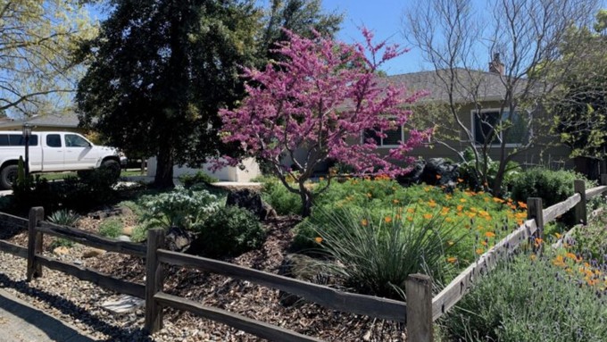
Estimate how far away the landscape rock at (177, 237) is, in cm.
541.4
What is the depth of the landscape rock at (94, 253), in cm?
644.5
